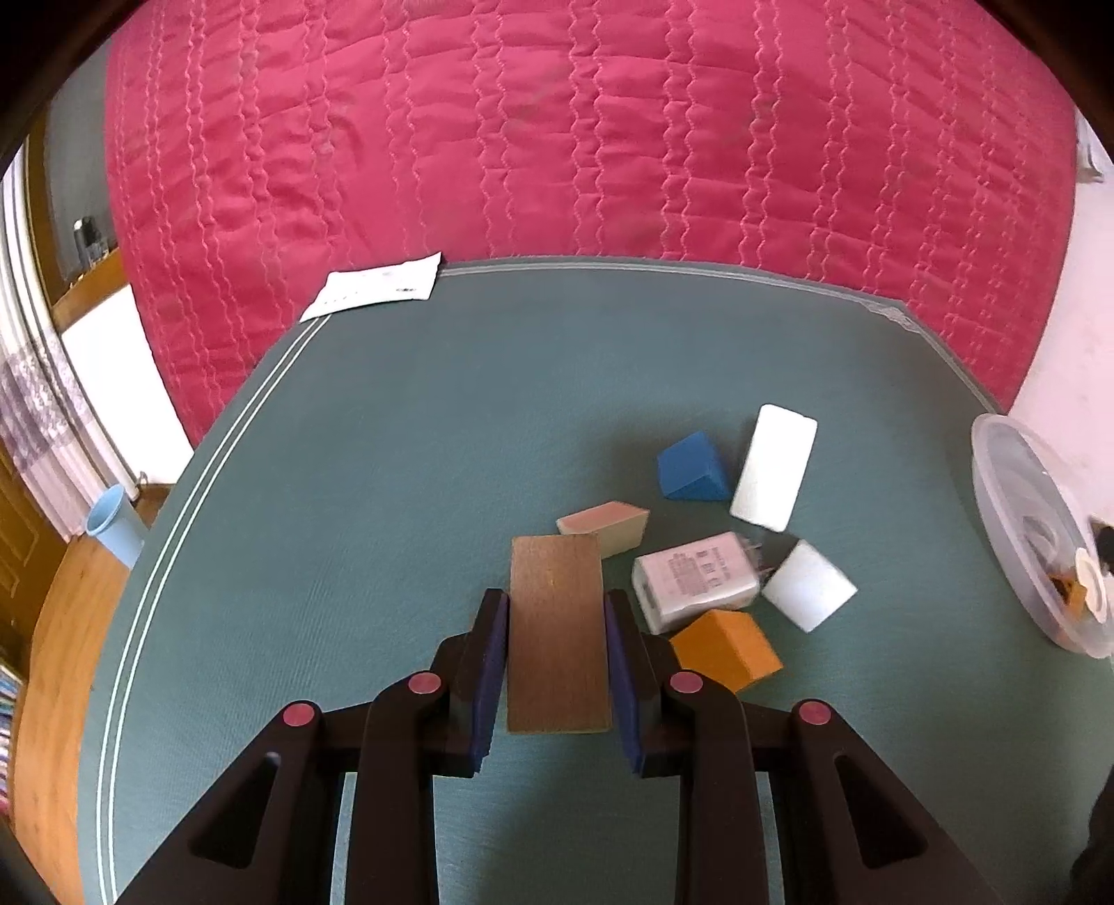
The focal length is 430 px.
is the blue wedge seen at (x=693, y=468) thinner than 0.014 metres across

no

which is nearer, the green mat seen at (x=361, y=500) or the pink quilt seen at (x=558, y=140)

the green mat

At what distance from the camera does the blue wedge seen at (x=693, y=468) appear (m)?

0.198 metres

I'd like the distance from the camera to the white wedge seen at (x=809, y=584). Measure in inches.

5.8 inches

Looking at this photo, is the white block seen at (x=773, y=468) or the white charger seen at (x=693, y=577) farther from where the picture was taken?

the white block

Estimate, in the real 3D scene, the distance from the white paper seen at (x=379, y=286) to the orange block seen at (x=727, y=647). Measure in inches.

17.7 inches

